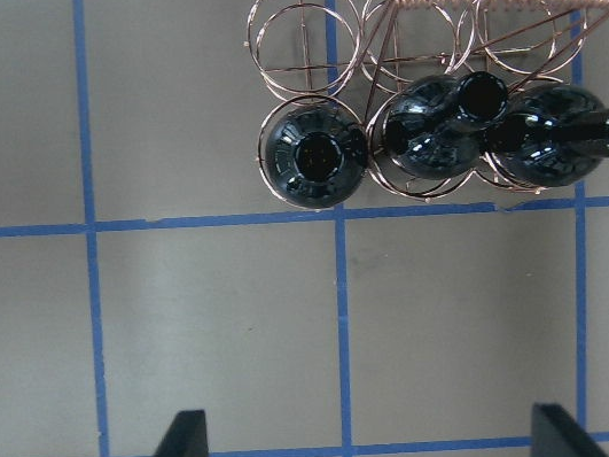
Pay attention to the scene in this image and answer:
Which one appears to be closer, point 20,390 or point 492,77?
point 492,77

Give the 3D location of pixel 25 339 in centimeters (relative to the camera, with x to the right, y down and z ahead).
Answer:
(-27.7, 11.0, 54.1)

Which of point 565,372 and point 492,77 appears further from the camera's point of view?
point 565,372

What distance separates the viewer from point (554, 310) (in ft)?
1.699

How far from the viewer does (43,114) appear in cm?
52.3

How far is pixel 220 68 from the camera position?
1.682ft

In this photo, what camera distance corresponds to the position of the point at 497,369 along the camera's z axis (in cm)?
52.5

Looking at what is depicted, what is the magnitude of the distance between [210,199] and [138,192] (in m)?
0.071

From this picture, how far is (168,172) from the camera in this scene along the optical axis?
20.58 inches

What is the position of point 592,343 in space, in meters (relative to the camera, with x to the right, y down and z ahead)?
(0.288, 0.116, 0.519)

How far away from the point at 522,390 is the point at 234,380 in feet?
0.948

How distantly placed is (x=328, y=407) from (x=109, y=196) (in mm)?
300

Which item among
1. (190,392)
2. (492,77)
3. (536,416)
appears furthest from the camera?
(190,392)

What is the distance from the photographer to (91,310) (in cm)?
53.7

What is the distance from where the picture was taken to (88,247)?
1.744ft

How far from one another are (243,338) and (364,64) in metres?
0.293

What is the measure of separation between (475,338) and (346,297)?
135 millimetres

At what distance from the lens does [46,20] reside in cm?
51.6

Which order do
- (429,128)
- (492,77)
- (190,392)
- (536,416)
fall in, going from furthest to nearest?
1. (190,392)
2. (429,128)
3. (492,77)
4. (536,416)

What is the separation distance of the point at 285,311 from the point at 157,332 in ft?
0.420

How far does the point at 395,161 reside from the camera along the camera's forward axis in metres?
0.379

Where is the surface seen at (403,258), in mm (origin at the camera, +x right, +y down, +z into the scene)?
(97, 30, 520)

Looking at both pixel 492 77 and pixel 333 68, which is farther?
pixel 333 68
